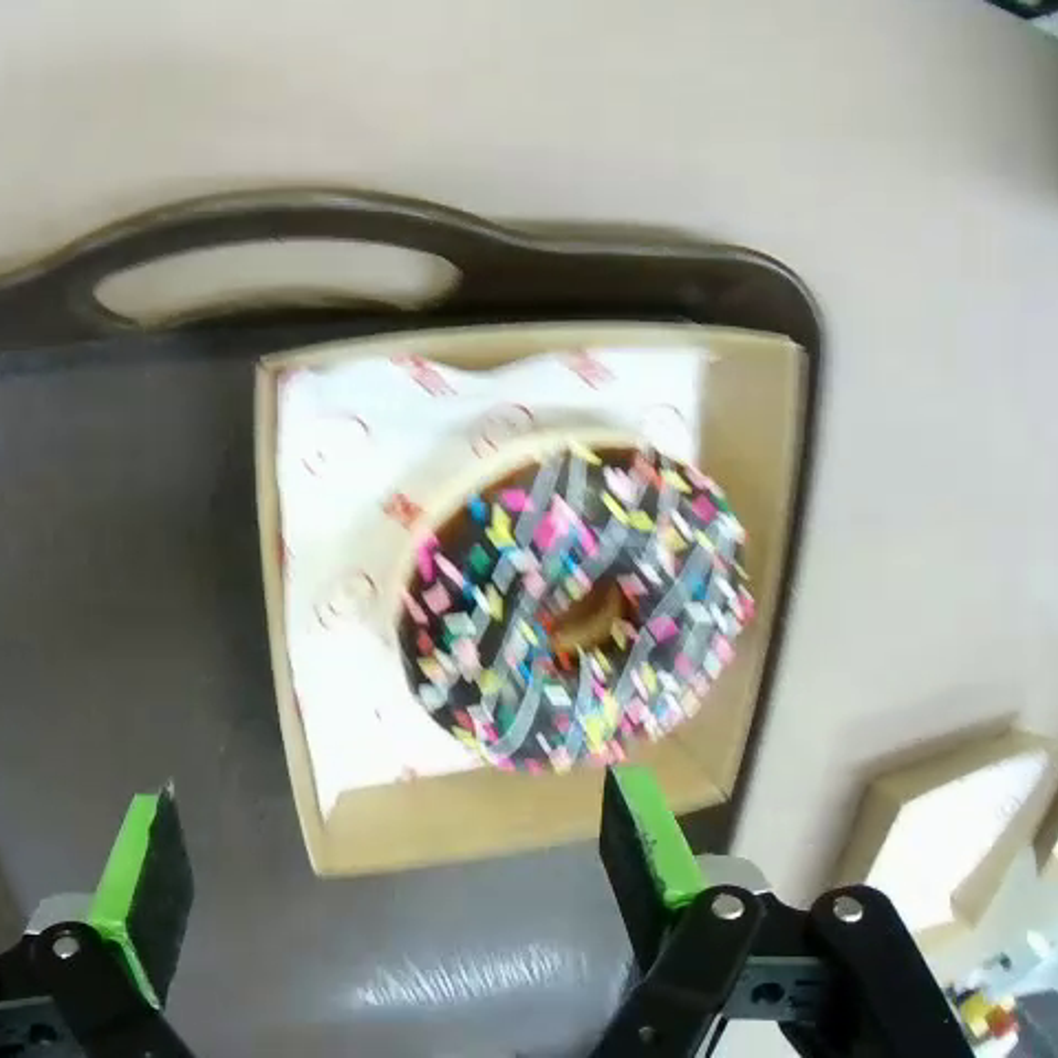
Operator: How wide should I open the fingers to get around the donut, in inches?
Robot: ~4 inches.
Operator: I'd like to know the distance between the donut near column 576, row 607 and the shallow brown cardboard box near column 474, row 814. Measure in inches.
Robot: ~3 inches.
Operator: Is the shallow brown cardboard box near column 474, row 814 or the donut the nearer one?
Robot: The donut.
